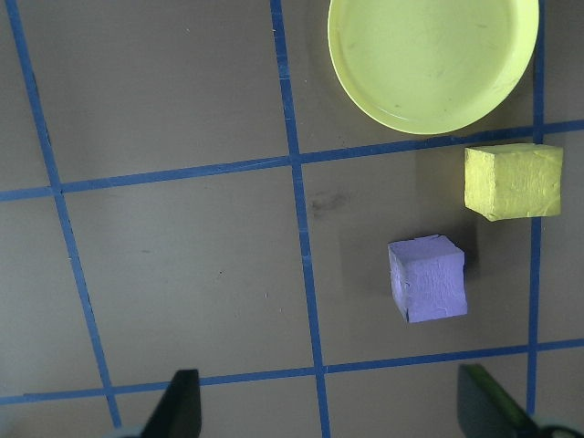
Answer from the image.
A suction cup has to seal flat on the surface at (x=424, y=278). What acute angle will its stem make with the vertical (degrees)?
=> 4°.
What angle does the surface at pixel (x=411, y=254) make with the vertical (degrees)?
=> 2°.
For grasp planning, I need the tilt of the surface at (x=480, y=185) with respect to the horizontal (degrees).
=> 87°.
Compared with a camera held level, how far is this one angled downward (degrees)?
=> 75°.
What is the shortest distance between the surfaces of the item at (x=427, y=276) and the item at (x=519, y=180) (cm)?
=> 3.6 centimeters.
